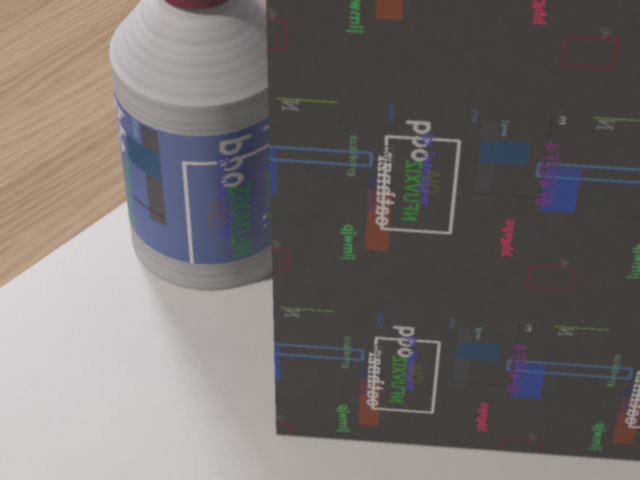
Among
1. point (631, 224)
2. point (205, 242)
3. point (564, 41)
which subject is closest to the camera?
point (564, 41)

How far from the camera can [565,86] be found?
1.306 ft

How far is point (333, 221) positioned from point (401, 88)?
0.055 meters

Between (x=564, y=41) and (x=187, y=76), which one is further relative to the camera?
(x=187, y=76)

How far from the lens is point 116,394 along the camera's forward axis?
1.746 ft

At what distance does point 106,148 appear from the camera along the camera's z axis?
1774mm

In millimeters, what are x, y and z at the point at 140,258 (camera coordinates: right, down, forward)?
(-69, 7, 575)

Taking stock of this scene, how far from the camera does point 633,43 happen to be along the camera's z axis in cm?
38.6

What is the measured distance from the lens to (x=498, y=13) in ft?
1.256

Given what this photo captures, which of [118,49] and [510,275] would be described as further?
[118,49]

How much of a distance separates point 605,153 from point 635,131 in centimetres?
1.1

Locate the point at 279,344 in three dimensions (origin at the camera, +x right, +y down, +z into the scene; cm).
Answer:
(-1.3, 3.4, 48.4)

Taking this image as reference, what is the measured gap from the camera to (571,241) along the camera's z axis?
0.440m

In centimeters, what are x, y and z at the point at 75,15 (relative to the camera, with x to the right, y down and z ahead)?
(-32.0, -29.4, 195.4)

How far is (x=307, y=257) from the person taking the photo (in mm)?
454

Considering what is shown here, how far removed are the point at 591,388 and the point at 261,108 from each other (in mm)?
146

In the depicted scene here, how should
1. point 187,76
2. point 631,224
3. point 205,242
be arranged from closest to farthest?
point 631,224 < point 187,76 < point 205,242

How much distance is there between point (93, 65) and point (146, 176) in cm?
138.1

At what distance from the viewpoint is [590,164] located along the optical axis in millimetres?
417

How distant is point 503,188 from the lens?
1.400 ft

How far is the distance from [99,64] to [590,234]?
150.7 cm

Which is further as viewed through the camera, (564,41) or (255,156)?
(255,156)

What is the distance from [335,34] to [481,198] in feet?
0.232
